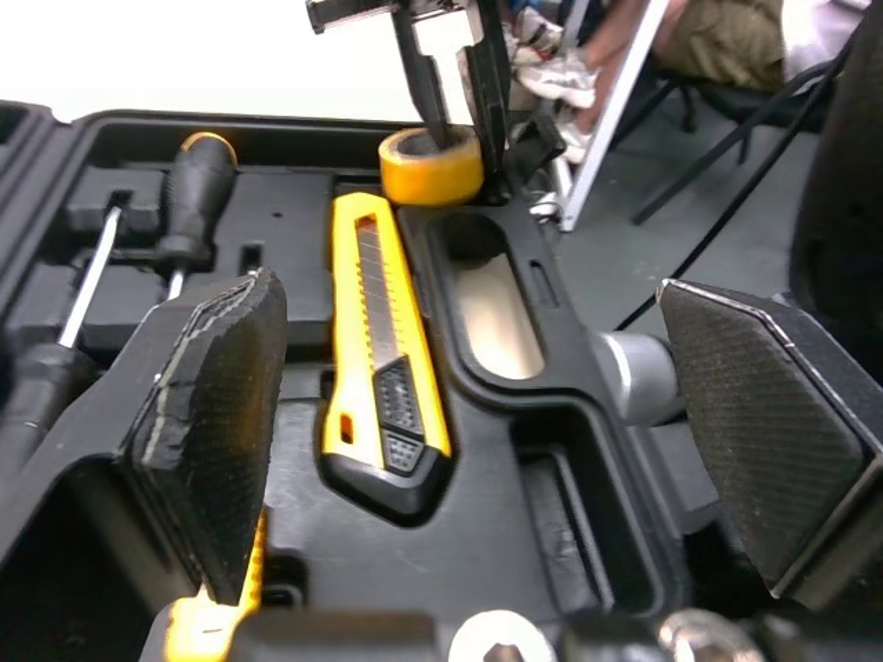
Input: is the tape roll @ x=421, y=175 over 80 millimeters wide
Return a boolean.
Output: False
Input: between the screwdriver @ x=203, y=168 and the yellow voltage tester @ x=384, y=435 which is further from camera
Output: The screwdriver.
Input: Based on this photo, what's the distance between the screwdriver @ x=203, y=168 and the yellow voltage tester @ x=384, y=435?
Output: ~14.3 centimeters.
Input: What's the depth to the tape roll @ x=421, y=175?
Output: ~22.3 centimeters.
